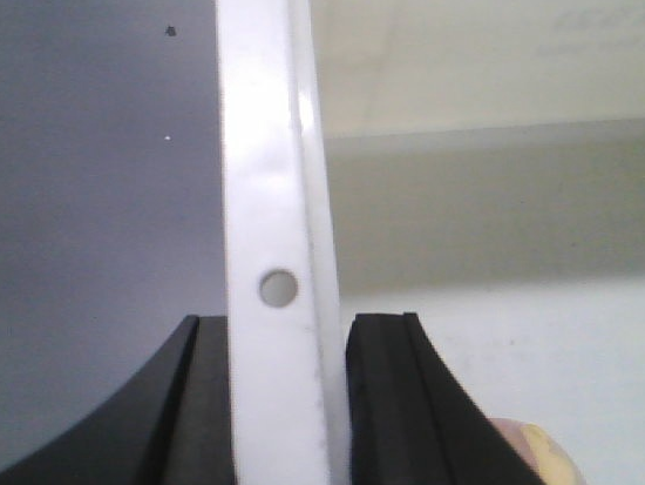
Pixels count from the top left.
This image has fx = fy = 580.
Between pixel [592, 204] and pixel [436, 329], the more distant from the lens is pixel [592, 204].
distance from pixel [346, 257] to pixel [436, 329] is roughly 8.2 inches
The camera sees pixel [509, 133] at a depth of 37.8 inches.
From the lens, pixel [623, 39] is about 20.4 inches away.
Comparing how far pixel [242, 33] and pixel [346, 257] are from the camera, the nearer is pixel [242, 33].
